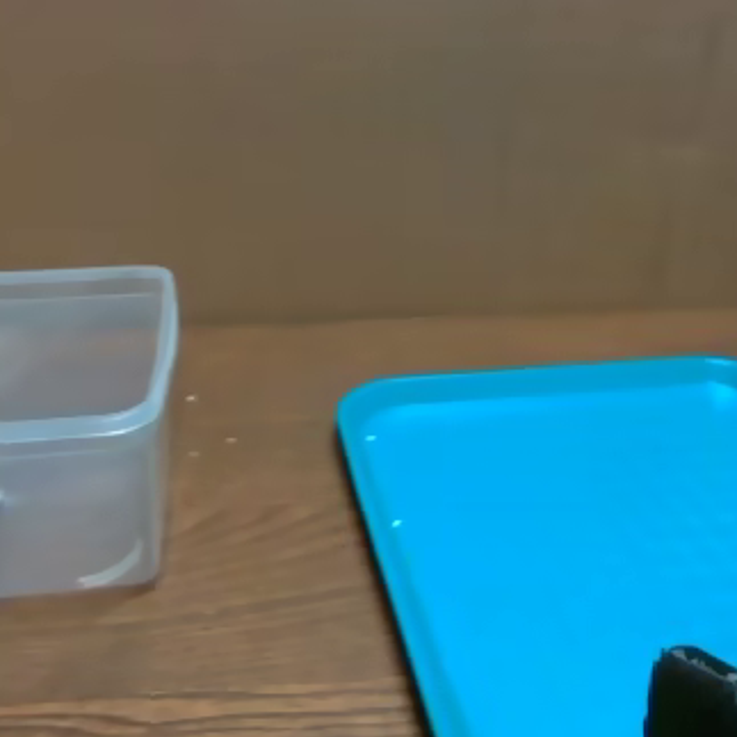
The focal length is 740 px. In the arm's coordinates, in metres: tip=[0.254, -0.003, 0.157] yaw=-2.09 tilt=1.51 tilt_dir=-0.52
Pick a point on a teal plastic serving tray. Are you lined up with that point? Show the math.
Teal plastic serving tray: at (624, 509)
Where the gripper would land if lowered vertically: below the picture
Offset right in the picture ≈ 0.172 m
Offset up in the picture ≈ 0.248 m
Picture right, in the arm's axes = (cos(yaw), sin(yaw)) = (cos(-2.09), sin(-2.09)) = (-0.496, -0.868)
Picture up, in the arm's axes = (-sin(yaw), cos(yaw)) = (0.868, -0.496)
Move = offset right × picture right + offset up × picture up = 0.172 × (-0.496, -0.868) + 0.248 × (0.868, -0.496) = (0.130, -0.272) m
New position = tip + move = (0.254, -0.003) + (0.130, -0.272) = (0.384, -0.275) m
Distance to move = √(0.130² + (-0.272)²) = 0.301 m
Lined up (within 0.02 m)? 0.301 ≥ 0.02, so no
